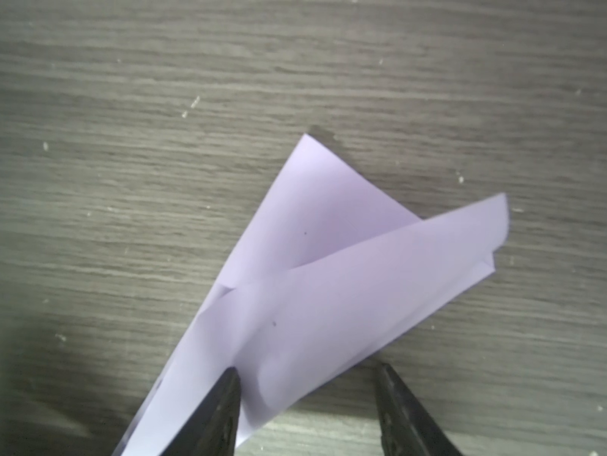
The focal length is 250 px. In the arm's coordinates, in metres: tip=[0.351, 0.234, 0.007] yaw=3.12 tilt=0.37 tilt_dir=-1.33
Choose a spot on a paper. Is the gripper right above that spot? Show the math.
Paper: pixel (270, 309)
Spot straight below the gripper: (308, 374)
Gap right in the image ≈ -0.014 m
Gap up in the image ≈ 0.023 m
Image right, in the arm's axes = (cos(yaw), sin(yaw)) = (cos(3.12), sin(3.12)) = (-1.000, 0.022)
Image up, in the arm's axes = (-sin(yaw), cos(yaw)) = (-0.022, -1.000)
Move = gap right × image right + gap up × image up = -0.014 × (-1.000, 0.022) + 0.023 × (-0.022, -1.000) = (0.013, -0.023) m
Target = tip + move = (0.351, 0.234) + (0.013, -0.023) = (0.364, 0.211) m
Distance to move = √(0.013² + (-0.023)²) = 0.026 m
Lined up (within 0.02 m)? 0.026 ≥ 0.02, so no
